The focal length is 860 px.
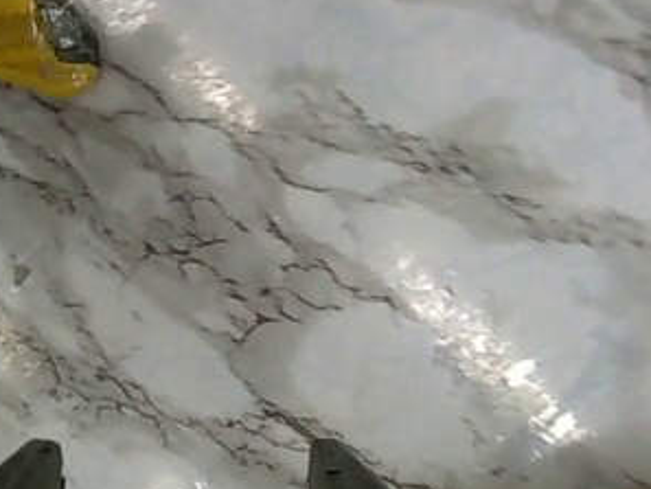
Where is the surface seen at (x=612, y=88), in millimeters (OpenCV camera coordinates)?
(84, -45, 273)

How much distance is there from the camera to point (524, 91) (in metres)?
0.272

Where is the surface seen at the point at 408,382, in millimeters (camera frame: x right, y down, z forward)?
(26, 44, 274)

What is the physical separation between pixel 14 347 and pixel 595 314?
18.4 centimetres

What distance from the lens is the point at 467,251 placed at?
27.3cm

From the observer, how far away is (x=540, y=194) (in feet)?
0.896

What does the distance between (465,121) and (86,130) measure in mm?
117

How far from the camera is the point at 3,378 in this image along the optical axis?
271 millimetres

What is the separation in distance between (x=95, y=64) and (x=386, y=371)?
0.132 metres

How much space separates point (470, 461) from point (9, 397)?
0.496 feet

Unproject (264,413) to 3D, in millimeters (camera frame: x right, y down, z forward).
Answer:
(-20, 54, 273)

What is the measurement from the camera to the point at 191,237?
27.2cm

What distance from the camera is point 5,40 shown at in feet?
0.847

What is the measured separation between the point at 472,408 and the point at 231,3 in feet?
0.478

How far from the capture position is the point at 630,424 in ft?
0.902

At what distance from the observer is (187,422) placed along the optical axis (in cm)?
27.3

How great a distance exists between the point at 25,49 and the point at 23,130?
26 mm

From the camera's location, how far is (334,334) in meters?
0.273
